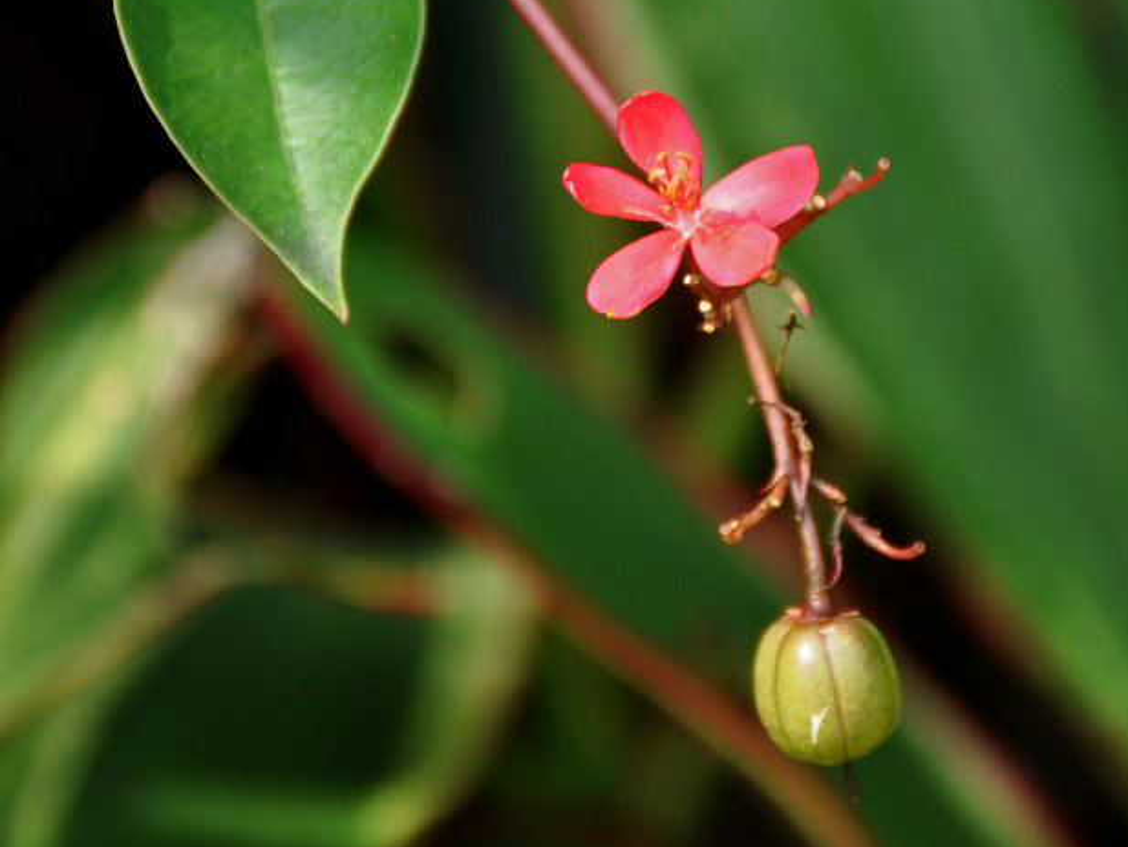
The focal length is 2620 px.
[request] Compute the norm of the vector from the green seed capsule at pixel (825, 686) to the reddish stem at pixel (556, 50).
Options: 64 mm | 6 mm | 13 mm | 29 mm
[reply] 64 mm
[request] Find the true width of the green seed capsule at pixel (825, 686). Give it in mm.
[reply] 14 mm.
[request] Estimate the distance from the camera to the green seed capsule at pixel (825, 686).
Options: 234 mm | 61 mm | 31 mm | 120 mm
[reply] 234 mm
